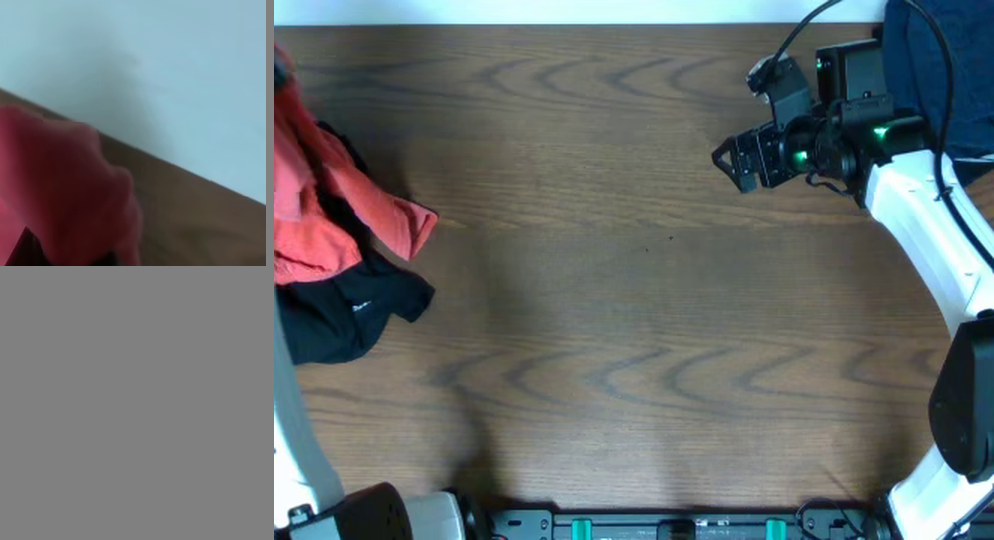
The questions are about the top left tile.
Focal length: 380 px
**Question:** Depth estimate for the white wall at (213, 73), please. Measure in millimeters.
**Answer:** 457 millimeters

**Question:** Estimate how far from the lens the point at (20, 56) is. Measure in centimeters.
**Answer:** 53.9 centimeters

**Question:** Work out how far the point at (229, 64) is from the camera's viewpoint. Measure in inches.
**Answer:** 17.4 inches

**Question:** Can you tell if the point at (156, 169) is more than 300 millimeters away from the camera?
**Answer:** Yep

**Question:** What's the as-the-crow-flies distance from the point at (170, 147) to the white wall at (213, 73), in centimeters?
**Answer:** 15.8 centimeters

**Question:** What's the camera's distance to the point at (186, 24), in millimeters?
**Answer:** 420 millimeters

